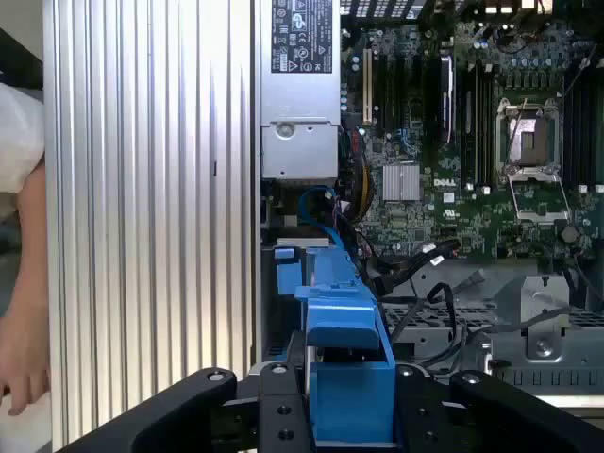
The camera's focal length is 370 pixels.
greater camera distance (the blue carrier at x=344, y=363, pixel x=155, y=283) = pixel x=155, y=283
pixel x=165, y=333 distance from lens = 48.8 cm
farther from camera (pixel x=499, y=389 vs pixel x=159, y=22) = pixel x=159, y=22
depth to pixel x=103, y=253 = 48.4 cm
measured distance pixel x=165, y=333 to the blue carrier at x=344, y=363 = 43.8 cm
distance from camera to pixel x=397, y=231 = 45.1 cm
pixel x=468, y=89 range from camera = 42.8 cm
